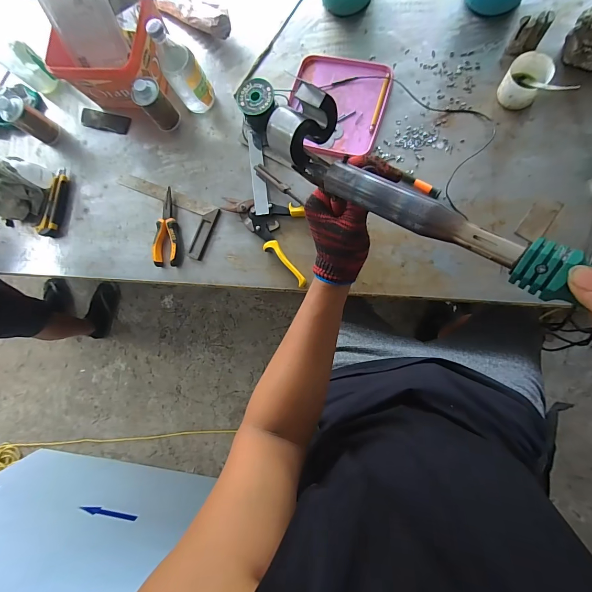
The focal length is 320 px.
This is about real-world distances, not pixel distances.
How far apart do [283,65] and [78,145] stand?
49.3 centimetres

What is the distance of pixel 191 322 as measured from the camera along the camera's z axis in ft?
4.74

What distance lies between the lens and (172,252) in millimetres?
651

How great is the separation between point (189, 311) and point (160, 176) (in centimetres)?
84.8

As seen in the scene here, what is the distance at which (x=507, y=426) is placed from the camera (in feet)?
1.52

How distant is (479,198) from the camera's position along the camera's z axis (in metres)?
0.57

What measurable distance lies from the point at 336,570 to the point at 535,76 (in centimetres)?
74.1

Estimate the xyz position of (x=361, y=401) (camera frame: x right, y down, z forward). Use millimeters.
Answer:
(100, 159, 490)

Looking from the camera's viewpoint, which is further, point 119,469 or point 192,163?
point 119,469

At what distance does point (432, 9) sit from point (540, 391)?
0.73 m

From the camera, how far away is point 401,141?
1.975 feet

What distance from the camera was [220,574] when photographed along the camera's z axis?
206 mm

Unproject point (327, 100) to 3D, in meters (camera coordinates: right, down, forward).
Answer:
(0.023, -0.147, 0.243)

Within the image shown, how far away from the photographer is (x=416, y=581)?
8.12 inches

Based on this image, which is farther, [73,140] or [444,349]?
[73,140]

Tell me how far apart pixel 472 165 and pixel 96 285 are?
5.217 ft

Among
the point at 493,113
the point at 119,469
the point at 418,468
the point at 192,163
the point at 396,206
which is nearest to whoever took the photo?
the point at 396,206

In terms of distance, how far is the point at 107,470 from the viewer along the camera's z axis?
57.22 inches

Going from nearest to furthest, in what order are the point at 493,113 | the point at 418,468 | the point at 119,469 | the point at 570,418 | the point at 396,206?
the point at 396,206 < the point at 418,468 < the point at 493,113 < the point at 570,418 < the point at 119,469

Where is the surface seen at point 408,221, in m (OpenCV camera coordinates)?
(0.075, -0.049, 0.214)

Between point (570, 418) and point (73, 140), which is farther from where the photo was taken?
point (570, 418)

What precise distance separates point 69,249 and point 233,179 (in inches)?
15.79

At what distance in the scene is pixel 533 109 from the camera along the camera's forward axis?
1.864ft
